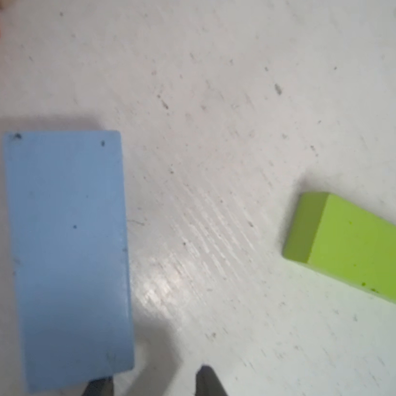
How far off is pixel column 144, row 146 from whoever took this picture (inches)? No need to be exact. 4 in
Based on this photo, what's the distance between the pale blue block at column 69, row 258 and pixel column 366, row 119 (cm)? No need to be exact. 12 cm
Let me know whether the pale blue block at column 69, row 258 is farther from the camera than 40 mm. yes
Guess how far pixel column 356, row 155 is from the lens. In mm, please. 133 mm
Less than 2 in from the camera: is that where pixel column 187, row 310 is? no
